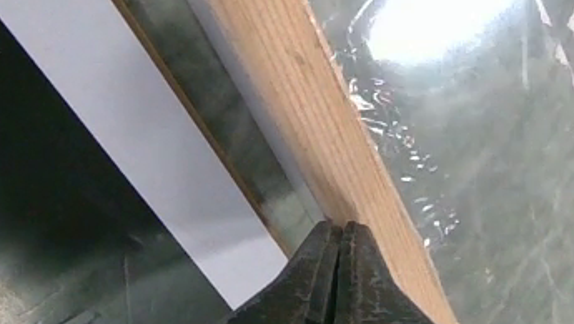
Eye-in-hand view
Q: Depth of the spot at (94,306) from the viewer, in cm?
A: 15.3 cm
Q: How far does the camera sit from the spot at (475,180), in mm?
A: 185 mm
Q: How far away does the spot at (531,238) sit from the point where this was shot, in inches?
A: 7.9 in
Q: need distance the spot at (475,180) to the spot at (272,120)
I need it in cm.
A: 6.8 cm
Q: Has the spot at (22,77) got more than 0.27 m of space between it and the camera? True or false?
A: false
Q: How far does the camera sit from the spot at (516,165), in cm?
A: 18.8 cm
